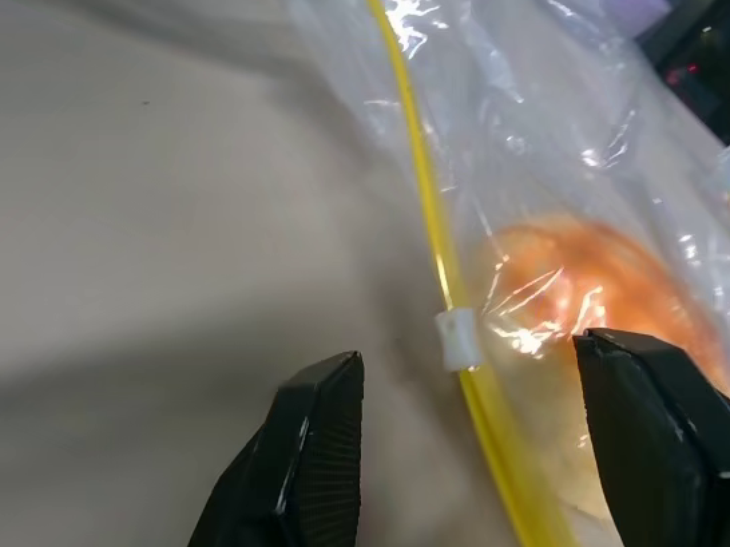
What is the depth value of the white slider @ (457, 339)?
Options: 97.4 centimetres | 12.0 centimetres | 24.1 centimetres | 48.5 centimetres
12.0 centimetres
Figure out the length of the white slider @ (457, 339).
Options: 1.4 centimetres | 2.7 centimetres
1.4 centimetres
